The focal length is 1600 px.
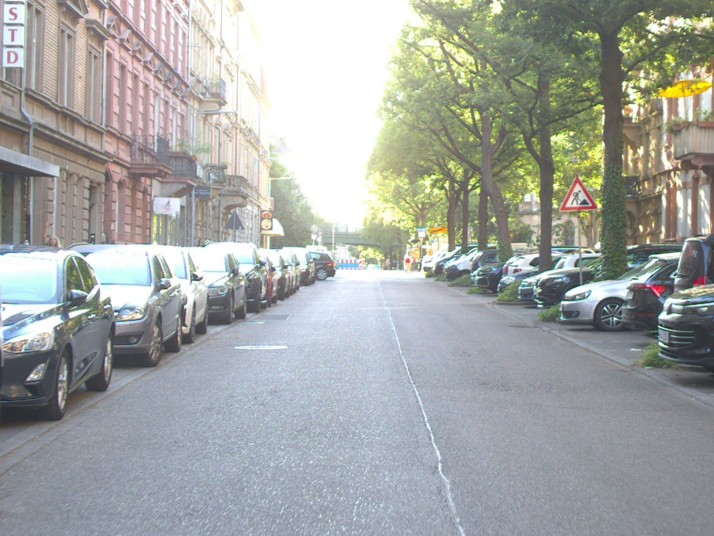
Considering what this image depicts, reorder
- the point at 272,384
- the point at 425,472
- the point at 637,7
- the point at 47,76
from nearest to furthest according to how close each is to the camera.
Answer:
1. the point at 425,472
2. the point at 272,384
3. the point at 637,7
4. the point at 47,76

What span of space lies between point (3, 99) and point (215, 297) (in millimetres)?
9981

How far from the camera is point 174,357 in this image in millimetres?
20805

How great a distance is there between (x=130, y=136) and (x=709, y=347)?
3519 cm

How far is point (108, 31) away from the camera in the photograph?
45.8 meters

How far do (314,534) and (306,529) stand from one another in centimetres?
8

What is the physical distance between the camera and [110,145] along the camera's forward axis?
45.9m

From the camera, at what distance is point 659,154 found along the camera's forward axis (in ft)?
228

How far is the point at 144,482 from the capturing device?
33.5 feet

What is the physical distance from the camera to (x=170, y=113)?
60.4m

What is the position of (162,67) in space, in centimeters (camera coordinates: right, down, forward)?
(-696, -710, 5717)

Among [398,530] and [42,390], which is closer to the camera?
[398,530]

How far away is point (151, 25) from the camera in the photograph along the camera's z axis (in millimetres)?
54985

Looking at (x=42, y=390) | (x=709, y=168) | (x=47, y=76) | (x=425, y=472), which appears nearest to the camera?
(x=425, y=472)

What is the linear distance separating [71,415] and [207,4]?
193 feet

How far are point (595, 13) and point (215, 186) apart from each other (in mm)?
40524

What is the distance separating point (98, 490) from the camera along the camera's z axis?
388 inches

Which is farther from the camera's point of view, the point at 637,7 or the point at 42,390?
the point at 637,7

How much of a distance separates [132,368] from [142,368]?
0.13m

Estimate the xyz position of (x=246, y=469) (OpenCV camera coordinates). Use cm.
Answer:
(-74, 135, 1074)

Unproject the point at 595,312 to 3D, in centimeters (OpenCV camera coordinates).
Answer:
(445, 83, 2962)

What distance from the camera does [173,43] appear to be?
60583 mm

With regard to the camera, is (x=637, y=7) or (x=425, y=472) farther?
(x=637, y=7)
